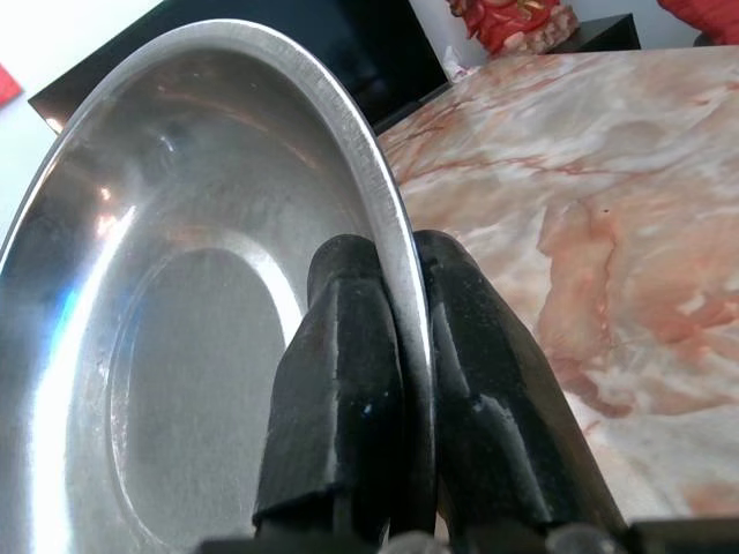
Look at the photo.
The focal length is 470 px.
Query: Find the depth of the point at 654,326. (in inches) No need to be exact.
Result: ~9 in
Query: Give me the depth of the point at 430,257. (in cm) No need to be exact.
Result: ~8 cm
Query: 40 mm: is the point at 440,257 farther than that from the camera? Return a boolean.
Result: true
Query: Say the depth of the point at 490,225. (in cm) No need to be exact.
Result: ~39 cm
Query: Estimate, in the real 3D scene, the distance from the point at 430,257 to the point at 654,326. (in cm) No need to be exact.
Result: ~20 cm
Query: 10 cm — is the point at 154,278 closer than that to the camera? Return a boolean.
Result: false
